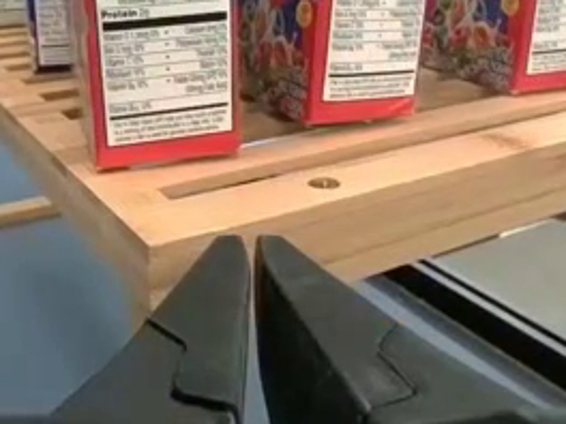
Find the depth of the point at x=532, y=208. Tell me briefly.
In camera coordinates, the point at x=532, y=208 has a depth of 0.231 metres.

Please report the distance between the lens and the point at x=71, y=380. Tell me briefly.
The estimated depth of the point at x=71, y=380 from the camera is 0.330 metres.

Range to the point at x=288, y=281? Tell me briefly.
The camera is separated from the point at x=288, y=281 by 0.089 metres.

